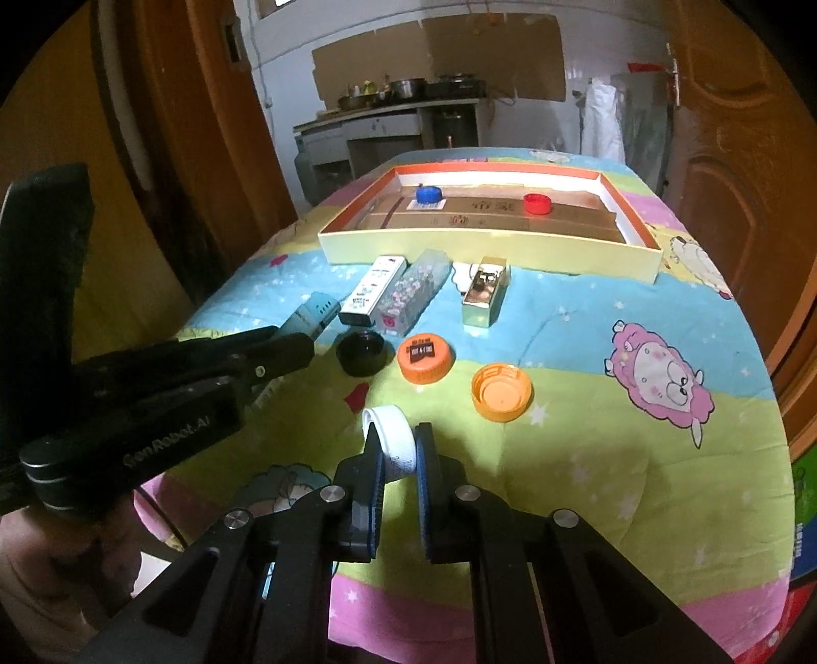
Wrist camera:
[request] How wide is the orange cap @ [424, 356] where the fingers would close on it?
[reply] 1.1 inches wide.
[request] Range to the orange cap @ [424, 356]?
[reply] 6.8 inches, roughly.
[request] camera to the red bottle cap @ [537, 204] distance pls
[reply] It's 11.0 inches away.
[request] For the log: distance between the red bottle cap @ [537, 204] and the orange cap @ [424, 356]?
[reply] I'd say 8.9 inches.
